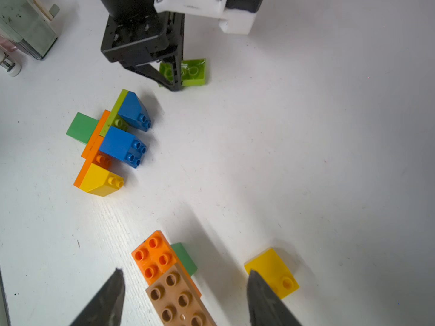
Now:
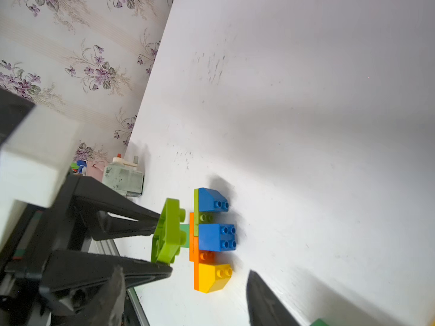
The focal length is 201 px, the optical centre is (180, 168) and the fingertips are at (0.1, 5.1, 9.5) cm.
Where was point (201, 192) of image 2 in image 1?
[130, 97]
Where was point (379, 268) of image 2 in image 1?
[239, 221]
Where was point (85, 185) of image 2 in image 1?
out of view
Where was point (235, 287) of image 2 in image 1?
[118, 199]
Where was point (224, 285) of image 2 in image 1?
[107, 194]
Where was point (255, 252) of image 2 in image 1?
[153, 178]
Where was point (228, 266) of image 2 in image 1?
[121, 178]
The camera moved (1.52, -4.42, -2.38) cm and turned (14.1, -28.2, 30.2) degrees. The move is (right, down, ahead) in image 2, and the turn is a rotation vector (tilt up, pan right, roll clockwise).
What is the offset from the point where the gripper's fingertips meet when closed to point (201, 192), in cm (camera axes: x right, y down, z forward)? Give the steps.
Match in image 1: (130, 97)
Lens distortion: small, but non-square pixels can throw off triangulation
Depth ≈ 28.2 cm
Right of the camera ≈ 3.0 cm
Down from the camera ≈ 3.2 cm
Offset = (right, down, depth) − fingertips = (3.0, 3.2, 28.2) − (0.1, 5.1, 9.5) = (2.9, -1.9, 18.7) cm
Would the fingertips close on that exact spot? no
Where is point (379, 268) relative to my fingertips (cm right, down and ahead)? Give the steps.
Match in image 1: (239, 221)
Lens distortion: small
Corrected for the turn = (239, 221) rotated by (-14.1, 28.2, -30.2) degrees = (439, 218)
Parallax in x = 439 − 379 = 60 px
Pixels from centre = 439 − 180 = 259 px
Depth = (focal length × move right − pixels from centre × move ahead) ÷ parallax = (201 × 1.52 − 259 × (-2.38)) ÷ 60 = (305.52 − (-616.42)) ÷ 60 = 921.94 ÷ 60 = 15.4 cm
Right of the camera ≈ 15.3 cm
Down from the camera ≈ 7.2 cm
Offset = (right, down, depth) − fingertips = (15.3, 7.2, 15.4) − (0.1, 5.1, 9.5) = (15.2, 2.1, 5.9) cm
Would the fingertips close on that exact spot? no
